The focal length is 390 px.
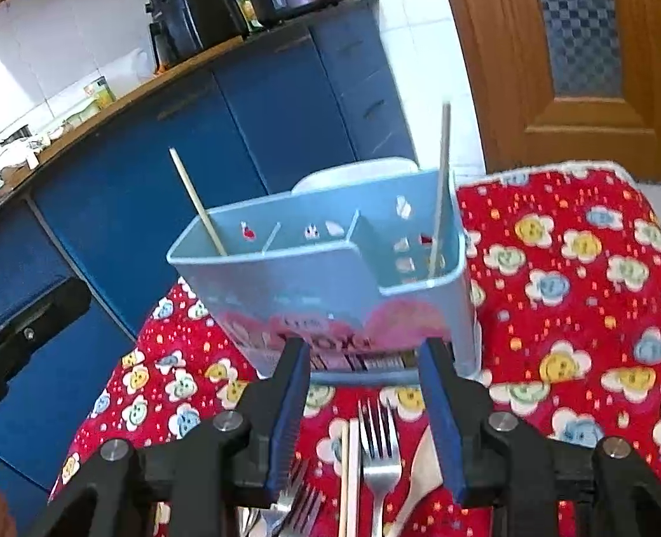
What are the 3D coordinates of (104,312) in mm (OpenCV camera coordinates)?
(-418, 84, 631)

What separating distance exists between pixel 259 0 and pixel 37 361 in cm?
114.5

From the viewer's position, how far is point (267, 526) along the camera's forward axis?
0.675 ft

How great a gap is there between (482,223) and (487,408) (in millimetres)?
312

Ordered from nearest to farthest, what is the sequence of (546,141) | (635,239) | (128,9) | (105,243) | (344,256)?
(344,256), (635,239), (105,243), (128,9), (546,141)

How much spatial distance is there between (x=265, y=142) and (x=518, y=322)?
2.516 feet

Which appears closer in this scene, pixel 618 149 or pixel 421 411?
pixel 421 411

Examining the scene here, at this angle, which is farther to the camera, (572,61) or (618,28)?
(572,61)

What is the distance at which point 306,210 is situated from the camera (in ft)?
0.839

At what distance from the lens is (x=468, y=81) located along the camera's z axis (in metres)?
1.150

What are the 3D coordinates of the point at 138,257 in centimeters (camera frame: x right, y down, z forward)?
(-36.5, -1.8, 68.0)

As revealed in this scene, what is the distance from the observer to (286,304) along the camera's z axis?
22.6 centimetres

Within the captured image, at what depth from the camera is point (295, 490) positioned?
220 millimetres

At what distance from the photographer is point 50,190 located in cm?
51.7

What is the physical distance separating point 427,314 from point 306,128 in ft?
2.897

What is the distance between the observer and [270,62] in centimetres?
84.8

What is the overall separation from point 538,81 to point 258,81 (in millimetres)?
882

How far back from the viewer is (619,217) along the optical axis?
288 millimetres

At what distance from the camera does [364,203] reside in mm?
240

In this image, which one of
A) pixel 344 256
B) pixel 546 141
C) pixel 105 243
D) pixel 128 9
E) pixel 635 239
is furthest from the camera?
pixel 546 141

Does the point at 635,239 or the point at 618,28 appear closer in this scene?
the point at 635,239

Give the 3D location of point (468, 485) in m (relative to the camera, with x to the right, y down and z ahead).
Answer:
(0.025, 0.041, 0.061)

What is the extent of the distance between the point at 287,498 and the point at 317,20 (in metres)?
1.108
